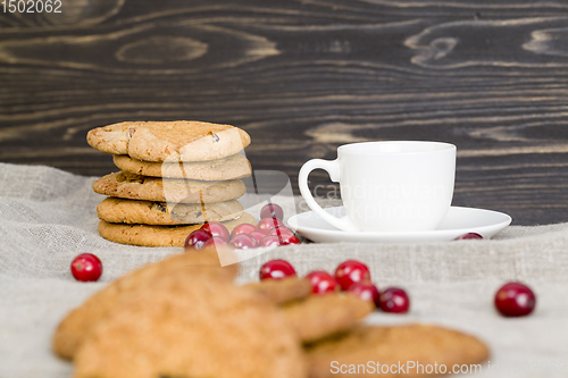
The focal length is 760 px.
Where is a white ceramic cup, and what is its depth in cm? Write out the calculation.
Location: (387, 185)
Edge pixels: (300, 190), (453, 181)
Apparent span = √((453 − 300)² + (190 − 181)²) = 153 px
Physical span ≈ 8.5 cm
Depth = focal length × physical span ÷ apparent span = 760 × 8.5 ÷ 153 = 42.2 cm
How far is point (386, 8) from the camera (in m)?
0.603
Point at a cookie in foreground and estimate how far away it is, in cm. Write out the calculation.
Location: (134, 283)
Edge pixels: (55, 333), (227, 251)
Apparent span = √((227 − 55)² + (333 − 251)²) = 191 px
Physical span ≈ 7.7 cm
Depth = focal length × physical span ÷ apparent span = 760 × 7.7 ÷ 191 = 30.6 cm
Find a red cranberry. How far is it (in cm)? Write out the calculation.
Location: (515, 300)
Edge pixels: (495, 299), (535, 301)
Apparent span = √((535 − 495)² + (301 − 299)²) = 40 px
Physical span ≈ 1.7 cm
Depth = focal length × physical span ÷ apparent span = 760 × 1.7 ÷ 40 = 32.3 cm
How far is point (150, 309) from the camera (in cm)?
26.9
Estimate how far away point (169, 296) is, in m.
0.271
